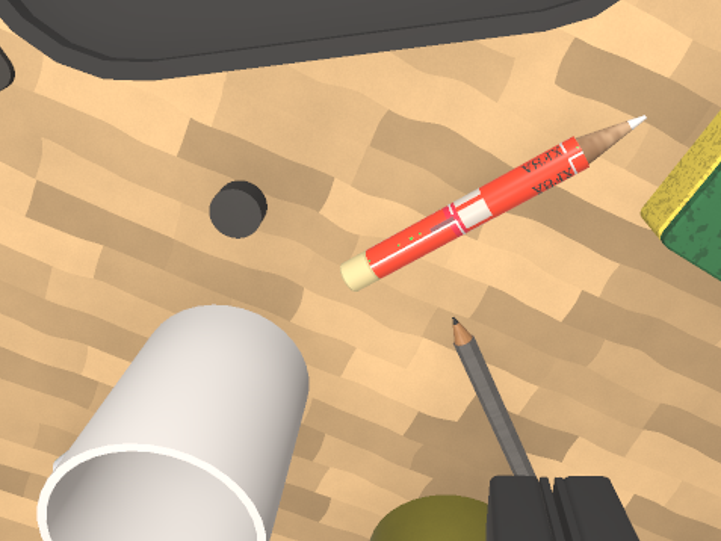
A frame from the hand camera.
**Relative to the camera, is the pencil at (490, 401) nearer than point (427, 32)?
Options: No | Yes**
No

**From where this photo was taken, how far away is the mug at (197, 413)?
Options: 13.6 centimeters | 23.3 centimeters | 39.9 centimeters | 7.9 centimeters**
23.3 centimeters

**how far is the cap at (238, 209) from the pencil at (490, 401) in real life
Options: 8.2 centimeters | 13.6 centimeters**
13.6 centimeters

**How far off is the mug at (197, 413) from point (209, 11)?
Options: 30.2 centimeters | 14.1 centimeters**
14.1 centimeters

**Tell me the distance between the camera and the marker at (482, 206).
Options: 118.4 centimeters | 11.9 centimeters | 55.1 centimeters | 25.6 centimeters**
25.6 centimeters

**distance from camera to the cap at (238, 209)?
Options: 26.7 centimeters | 13.1 centimeters | 6.4 centimeters | 54.6 centimeters**
26.7 centimeters

**Which of point (685, 27) and point (138, 307) is at the greater distance from the camera?
Options: point (685, 27) | point (138, 307)**
point (138, 307)

**What distance is point (603, 399) from the camera at?
Options: 30.3 centimeters | 17.8 centimeters**
30.3 centimeters

